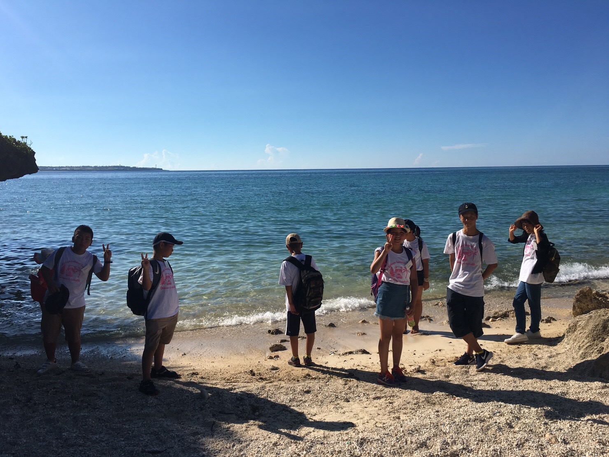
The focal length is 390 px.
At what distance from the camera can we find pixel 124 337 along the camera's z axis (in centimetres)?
699

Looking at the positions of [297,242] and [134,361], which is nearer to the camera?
[297,242]

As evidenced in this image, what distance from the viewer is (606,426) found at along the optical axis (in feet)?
10.8

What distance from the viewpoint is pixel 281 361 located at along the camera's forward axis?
18.8ft

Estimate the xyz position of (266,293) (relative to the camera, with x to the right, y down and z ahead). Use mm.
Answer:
(-907, 1554, 9429)

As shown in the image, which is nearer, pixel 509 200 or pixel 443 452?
pixel 443 452

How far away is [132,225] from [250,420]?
19.7 meters

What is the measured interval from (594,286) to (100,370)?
1078 centimetres

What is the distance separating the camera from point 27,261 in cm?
1261

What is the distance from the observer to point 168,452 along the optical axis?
3120 millimetres

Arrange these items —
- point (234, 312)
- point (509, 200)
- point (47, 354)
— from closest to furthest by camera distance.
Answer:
point (47, 354), point (234, 312), point (509, 200)

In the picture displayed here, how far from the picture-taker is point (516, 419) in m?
3.43

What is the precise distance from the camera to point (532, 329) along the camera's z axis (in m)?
5.93

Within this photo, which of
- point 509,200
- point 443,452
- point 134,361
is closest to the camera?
point 443,452

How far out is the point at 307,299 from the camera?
16.2ft

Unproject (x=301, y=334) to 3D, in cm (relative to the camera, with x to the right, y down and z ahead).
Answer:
(-6, 185, 688)

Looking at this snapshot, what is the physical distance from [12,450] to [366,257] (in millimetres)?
10738

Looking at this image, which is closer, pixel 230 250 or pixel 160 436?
pixel 160 436

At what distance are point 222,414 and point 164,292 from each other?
4.64 feet

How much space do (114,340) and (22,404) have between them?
3096mm

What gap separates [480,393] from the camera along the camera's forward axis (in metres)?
4.09

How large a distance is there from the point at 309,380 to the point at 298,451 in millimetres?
1624

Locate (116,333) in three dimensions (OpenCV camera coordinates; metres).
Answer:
(-3.39, 1.90, 7.12)
